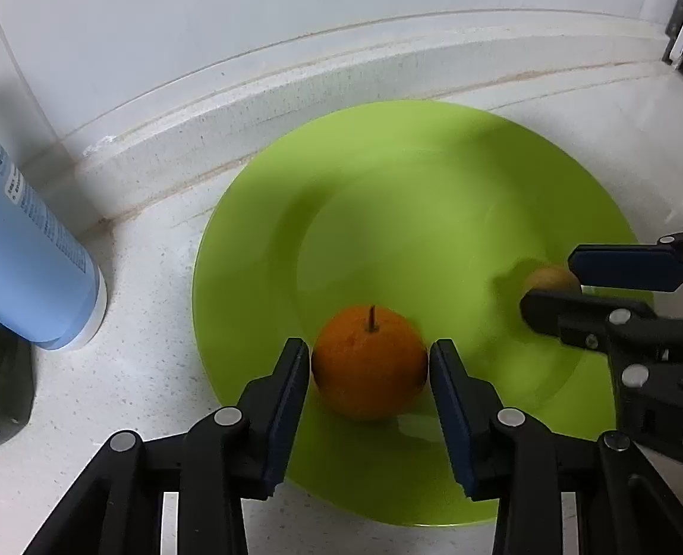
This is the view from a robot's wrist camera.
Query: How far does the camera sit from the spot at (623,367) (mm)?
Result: Around 73 mm.
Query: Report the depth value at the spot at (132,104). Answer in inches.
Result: Around 6 in.
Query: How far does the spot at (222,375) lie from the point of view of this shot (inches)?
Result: Around 5 in.
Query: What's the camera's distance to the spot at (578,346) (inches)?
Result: Around 4 in.
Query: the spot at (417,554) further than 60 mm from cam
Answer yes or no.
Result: Yes.
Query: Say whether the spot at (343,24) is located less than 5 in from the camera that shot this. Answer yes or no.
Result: No.
